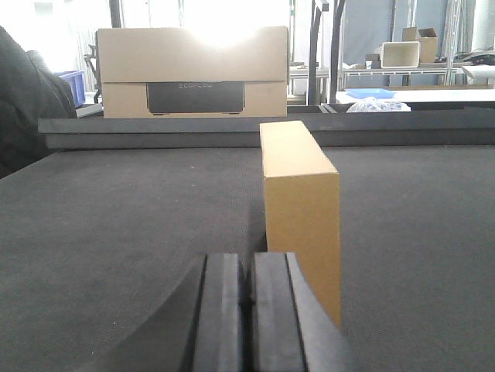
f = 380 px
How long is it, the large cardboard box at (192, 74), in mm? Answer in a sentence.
In the real world, the longest dimension of the large cardboard box at (192, 74) is about 479 mm.
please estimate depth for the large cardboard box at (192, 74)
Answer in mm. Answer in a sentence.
The large cardboard box at (192, 74) is at a depth of 947 mm.
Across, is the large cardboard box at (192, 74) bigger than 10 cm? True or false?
true
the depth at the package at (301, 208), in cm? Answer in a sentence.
The range from the camera to the package at (301, 208) is 28.5 cm.
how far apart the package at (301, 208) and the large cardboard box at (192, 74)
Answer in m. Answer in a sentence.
As the crow flies, the package at (301, 208) to the large cardboard box at (192, 74) is 0.731 m.
